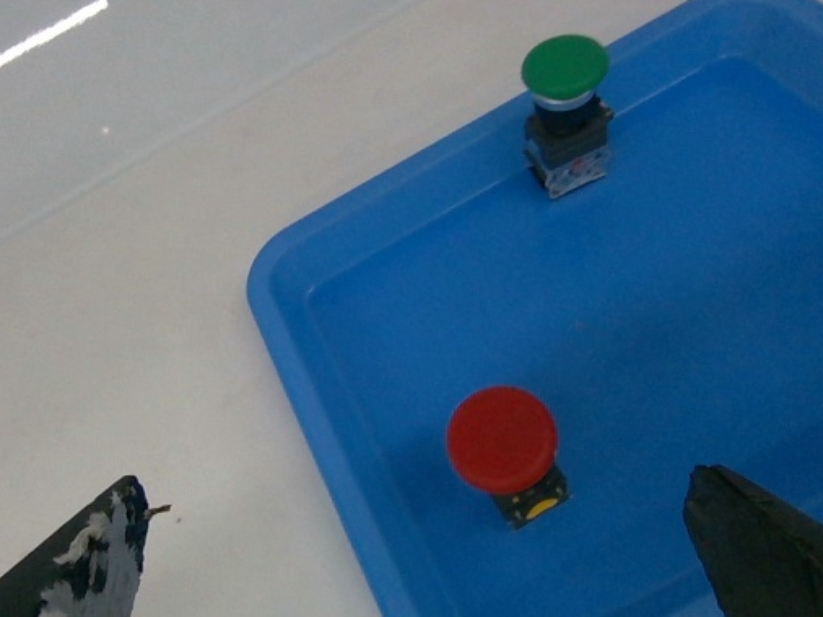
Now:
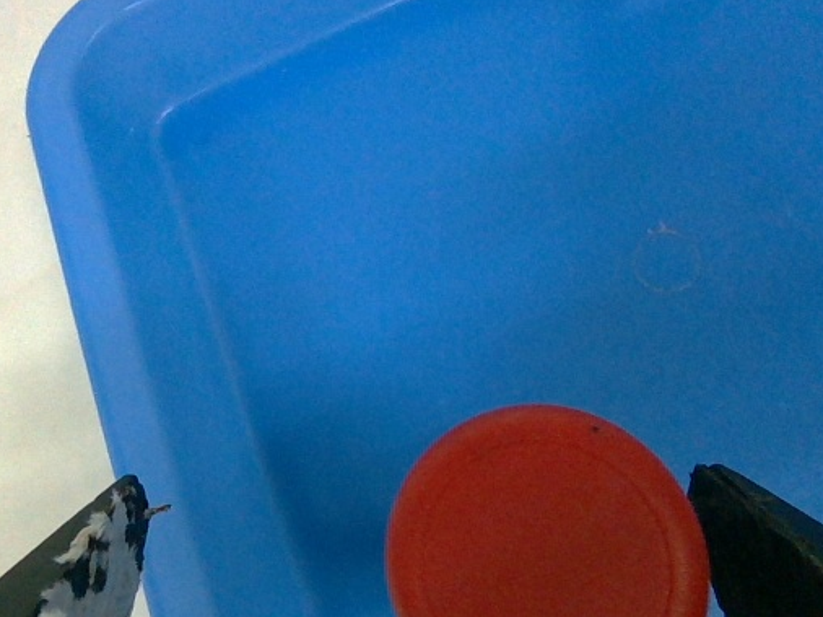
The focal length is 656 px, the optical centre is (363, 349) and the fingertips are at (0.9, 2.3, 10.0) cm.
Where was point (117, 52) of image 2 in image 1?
[288, 263]
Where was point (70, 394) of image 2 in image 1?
[279, 443]
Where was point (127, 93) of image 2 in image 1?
[292, 282]
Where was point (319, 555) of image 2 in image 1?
[425, 513]
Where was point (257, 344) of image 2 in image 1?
[375, 404]
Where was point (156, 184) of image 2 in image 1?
[311, 327]
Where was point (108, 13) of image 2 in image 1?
[285, 244]
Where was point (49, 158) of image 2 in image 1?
[262, 319]
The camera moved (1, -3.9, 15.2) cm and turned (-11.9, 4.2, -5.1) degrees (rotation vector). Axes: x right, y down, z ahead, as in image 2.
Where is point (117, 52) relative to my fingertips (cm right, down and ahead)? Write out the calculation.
Same point in image 1: (288, 263)
Lens distortion: small
Corrected for the turn = (288, 263) rotated by (11.9, -4.2, 5.1) degrees = (248, 108)
Disparity in x = 248 - 117 = 131 px
Pixels from centre = 248 - 363 = -115 px
Depth = (focal length · move right - pixels from centre · move ahead) / disparity = (656 · 1 - (-115) · 15.2) / 131 = (656 - (-1748)) / 131 = 2404 / 131 = 18.4 cm
Right of the camera = (x - centre x) · depth / focal length = (117 - 363) · 18.4 / 656 = -6.9 cm
Down from the camera = (y - centre y) · depth / focal length = (52 - 349) · 18.4 / 656 = -8.3 cm
From the fingertips = (right, down, depth) - fingertips = (-6.9, -8.3, 18.4) - (0.9, 2.3, 10.0) = (-7.8, -10.6, 8.4) cm
Between the fingers? no
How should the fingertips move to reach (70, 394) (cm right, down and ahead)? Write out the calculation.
Same point in image 1: (279, 443)
Lens distortion: small
Corrected for the turn = (279, 443) rotated by (11.9, -4.2, 5.1) degrees = (228, 296)
Disparity in x = 228 - 70 = 158 px
Pixels from centre = 228 - 363 = -135 px
Depth = (focal length · move right - pixels from centre · move ahead) / disparity = (656 · 1 - (-135) · 15.2) / 158 = (656 - (-2052)) / 158 = 2708 / 158 = 17.1 cm
Right of the camera = (x - centre x) · depth / focal length = (70 - 363) · 17.1 / 656 = -7.6 cm
Down from the camera = (y - centre y) · depth / focal length = (394 - 349) · 17.1 / 656 = 1.2 cm
From the fingertips = (right, down, depth) - fingertips = (-7.6, 1.2, 17.1) - (0.9, 2.3, 10.0) = (-8.5, -1.1, 7.1) cm
Between the fingers? no
